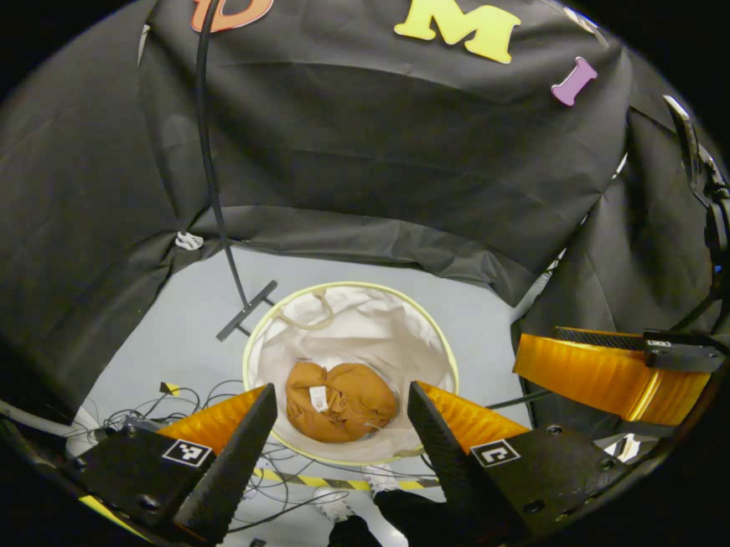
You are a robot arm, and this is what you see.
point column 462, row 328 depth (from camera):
104 cm
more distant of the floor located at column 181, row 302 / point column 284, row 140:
the floor located at column 181, row 302
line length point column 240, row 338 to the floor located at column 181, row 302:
33 cm
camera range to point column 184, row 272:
98 cm
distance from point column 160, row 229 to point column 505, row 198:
126 cm
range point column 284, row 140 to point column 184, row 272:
76 cm
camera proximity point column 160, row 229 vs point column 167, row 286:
point column 160, row 229
